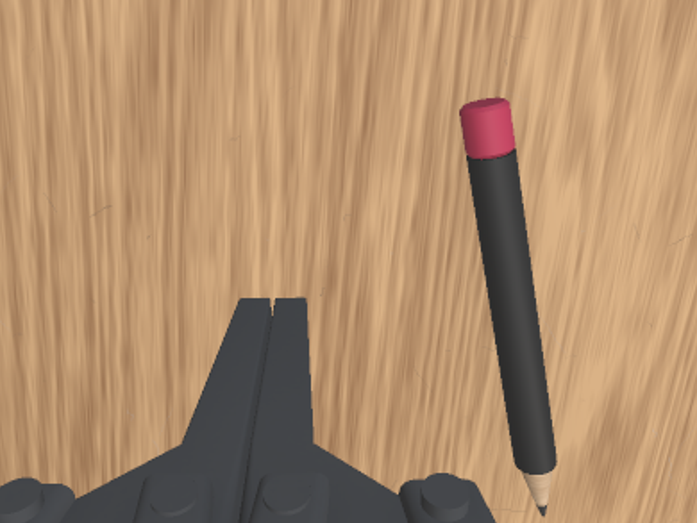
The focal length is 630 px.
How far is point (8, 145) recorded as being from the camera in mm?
156

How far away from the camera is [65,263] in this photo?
16.9 cm

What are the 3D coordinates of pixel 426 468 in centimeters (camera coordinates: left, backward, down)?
(-2.4, -20.2, 6.3)

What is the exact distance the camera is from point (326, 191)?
166mm

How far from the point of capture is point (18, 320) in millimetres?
175

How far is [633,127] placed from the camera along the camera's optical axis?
164 mm

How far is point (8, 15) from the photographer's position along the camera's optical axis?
14.4 cm

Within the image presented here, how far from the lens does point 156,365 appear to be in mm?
183

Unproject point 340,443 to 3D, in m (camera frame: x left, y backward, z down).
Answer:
(0.003, -0.197, 0.055)

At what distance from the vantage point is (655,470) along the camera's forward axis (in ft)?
0.681

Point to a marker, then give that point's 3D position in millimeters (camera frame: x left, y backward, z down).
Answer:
(510, 288), at (-42, -166, 7)
